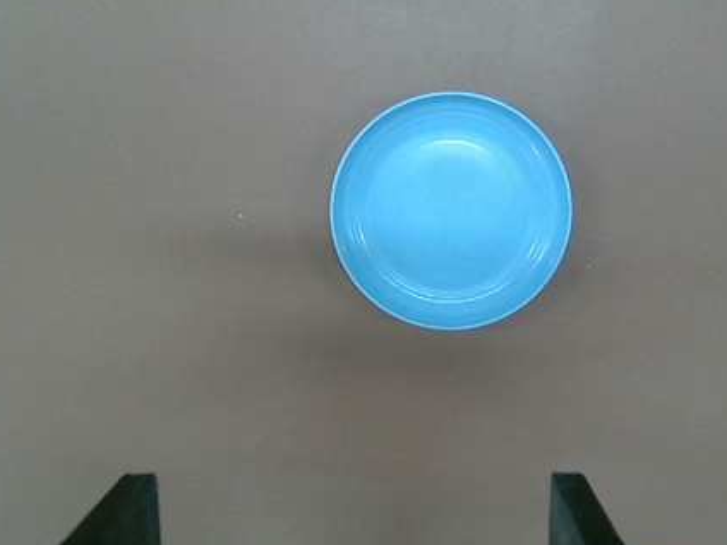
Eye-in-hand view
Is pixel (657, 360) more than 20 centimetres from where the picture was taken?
Yes

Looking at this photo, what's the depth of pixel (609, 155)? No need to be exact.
About 54 centimetres

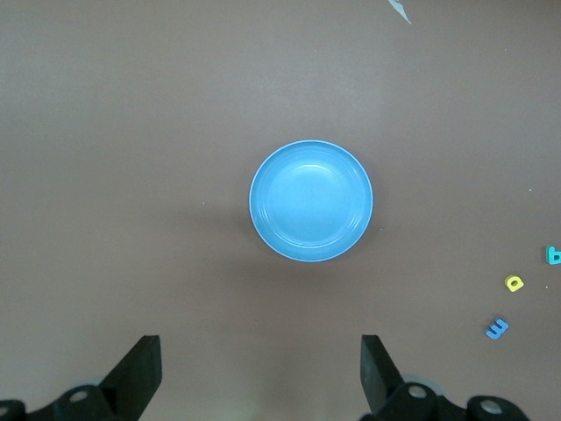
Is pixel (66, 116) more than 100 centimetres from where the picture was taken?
No

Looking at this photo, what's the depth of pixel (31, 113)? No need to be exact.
About 56 centimetres

